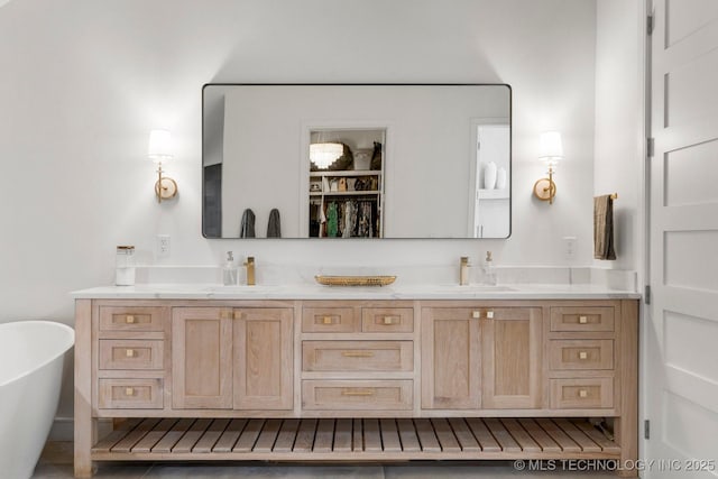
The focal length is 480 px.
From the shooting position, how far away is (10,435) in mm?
2016

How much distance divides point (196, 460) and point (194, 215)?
4.20 ft

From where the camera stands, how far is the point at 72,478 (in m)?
2.27

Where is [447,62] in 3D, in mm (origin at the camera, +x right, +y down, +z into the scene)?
(502, -1011, 2764)

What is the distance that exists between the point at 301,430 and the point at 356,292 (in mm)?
760

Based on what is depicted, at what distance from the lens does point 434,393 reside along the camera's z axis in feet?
7.41

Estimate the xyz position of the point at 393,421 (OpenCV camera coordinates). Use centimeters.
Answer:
(18, 95, 254)

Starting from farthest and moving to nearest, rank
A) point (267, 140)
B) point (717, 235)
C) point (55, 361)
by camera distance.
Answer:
point (267, 140), point (55, 361), point (717, 235)

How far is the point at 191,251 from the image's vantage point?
9.05 ft

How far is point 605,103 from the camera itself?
104 inches

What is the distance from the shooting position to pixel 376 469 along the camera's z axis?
235cm

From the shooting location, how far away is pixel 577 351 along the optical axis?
2.27 m

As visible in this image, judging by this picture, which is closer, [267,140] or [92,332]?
[92,332]

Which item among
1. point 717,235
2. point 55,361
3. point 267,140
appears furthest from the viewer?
point 267,140

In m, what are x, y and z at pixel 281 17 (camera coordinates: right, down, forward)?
(-0.44, -1.27, 2.76)

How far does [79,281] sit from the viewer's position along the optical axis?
2736mm

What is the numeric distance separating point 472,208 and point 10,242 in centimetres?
261

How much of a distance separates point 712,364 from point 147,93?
3.00 metres

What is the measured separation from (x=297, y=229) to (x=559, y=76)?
5.65ft

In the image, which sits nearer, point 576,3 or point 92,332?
point 92,332

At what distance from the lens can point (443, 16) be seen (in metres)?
2.77

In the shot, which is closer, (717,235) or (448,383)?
(717,235)

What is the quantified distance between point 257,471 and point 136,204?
1582 millimetres
